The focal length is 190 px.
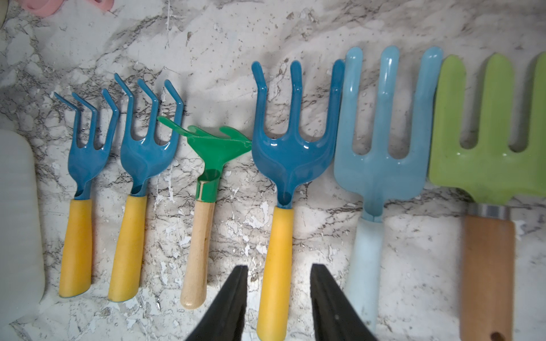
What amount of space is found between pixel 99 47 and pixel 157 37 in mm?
78

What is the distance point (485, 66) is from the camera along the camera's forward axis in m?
0.133

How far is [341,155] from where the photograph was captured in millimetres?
152

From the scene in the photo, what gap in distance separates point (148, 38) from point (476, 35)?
280mm

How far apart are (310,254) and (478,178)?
12.9cm

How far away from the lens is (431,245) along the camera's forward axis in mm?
143

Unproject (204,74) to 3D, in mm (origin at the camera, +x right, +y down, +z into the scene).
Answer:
(-65, -85, 183)

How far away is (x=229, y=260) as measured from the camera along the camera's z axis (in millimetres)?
183

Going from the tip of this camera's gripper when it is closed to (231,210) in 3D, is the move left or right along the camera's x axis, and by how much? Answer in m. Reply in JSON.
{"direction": "left", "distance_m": 0.040}

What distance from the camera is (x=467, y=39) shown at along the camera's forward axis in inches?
5.30

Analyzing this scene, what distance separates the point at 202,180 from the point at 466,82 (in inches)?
8.46

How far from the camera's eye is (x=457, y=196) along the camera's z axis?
0.138 meters

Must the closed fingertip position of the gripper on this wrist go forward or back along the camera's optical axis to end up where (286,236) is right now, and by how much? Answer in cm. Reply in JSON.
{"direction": "forward", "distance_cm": 5.9}

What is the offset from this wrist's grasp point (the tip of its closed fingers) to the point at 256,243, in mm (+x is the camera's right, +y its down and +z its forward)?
(-15, 13, 81)

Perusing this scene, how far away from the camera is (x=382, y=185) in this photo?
142 mm

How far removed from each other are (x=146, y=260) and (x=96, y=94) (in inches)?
7.12

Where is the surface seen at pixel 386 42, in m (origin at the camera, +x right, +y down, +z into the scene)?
(0.087, -0.091, 0.147)

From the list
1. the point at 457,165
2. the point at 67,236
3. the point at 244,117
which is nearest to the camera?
the point at 457,165

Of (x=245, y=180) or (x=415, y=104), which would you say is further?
(x=245, y=180)

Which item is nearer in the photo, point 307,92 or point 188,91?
point 307,92

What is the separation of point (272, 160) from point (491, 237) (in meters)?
0.151

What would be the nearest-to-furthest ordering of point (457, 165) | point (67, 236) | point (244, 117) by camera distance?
point (457, 165), point (244, 117), point (67, 236)

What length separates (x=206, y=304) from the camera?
0.616ft

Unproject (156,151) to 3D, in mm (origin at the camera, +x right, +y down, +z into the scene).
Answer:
(-118, -18, 194)

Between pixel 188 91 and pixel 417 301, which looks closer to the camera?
pixel 417 301

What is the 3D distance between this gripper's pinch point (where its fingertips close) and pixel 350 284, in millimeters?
82

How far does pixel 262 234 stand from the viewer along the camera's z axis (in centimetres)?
17.5
